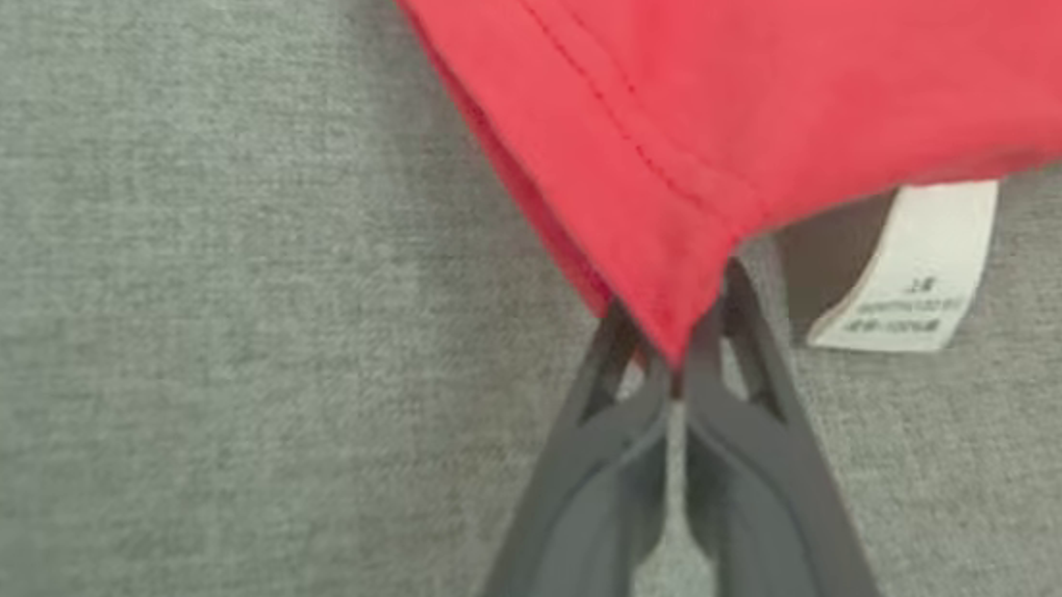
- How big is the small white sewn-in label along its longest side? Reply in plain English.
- The actual length of the small white sewn-in label is close to 1.2in.
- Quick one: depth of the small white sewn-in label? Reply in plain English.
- The range from the camera to the small white sewn-in label is 5.5in.
